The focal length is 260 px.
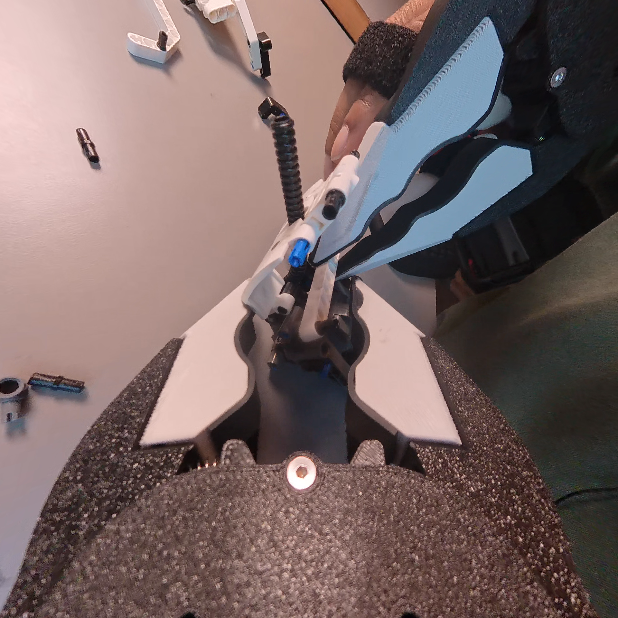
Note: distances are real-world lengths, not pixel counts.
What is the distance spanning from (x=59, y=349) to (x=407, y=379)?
5.39 inches

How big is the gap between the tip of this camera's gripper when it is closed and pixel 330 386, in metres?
0.08

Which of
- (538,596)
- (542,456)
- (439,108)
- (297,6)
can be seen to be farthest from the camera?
(297,6)

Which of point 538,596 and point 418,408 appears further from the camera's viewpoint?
point 418,408

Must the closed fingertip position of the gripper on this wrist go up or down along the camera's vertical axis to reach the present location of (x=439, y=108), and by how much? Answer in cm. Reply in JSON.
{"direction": "up", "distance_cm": 5.9}

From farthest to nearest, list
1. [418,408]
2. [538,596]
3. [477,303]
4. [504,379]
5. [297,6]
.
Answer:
1. [297,6]
2. [477,303]
3. [504,379]
4. [418,408]
5. [538,596]

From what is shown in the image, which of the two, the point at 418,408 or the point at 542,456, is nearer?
the point at 418,408

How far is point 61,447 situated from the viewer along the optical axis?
3.94 inches

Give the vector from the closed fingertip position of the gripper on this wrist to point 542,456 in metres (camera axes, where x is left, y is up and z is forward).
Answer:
(-0.159, -0.115, 0.024)

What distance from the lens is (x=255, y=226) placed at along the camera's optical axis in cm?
18.9

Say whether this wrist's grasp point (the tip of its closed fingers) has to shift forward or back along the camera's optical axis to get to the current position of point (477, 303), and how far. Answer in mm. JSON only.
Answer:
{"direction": "forward", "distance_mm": 140}

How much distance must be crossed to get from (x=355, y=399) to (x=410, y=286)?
0.26 metres

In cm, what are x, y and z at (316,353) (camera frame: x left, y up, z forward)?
(-0.4, -2.0, 11.6)

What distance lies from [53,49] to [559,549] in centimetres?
27.5

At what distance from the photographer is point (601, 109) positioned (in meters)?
0.10

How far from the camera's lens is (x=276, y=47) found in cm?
27.5

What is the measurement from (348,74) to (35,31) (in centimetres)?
16.9

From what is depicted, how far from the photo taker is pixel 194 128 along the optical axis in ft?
0.60

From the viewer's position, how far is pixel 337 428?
0.592 ft

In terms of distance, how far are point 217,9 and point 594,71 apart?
24.9 centimetres

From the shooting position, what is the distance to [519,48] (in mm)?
89

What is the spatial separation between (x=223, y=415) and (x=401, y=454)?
0.05 m

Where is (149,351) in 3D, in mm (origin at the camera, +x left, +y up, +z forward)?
(78, -21, 127)

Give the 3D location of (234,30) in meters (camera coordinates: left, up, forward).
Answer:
(0.069, 0.258, 0.240)

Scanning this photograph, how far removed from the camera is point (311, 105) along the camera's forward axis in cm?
28.5

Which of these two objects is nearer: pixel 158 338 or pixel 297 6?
pixel 158 338

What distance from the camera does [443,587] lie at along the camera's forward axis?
39 millimetres
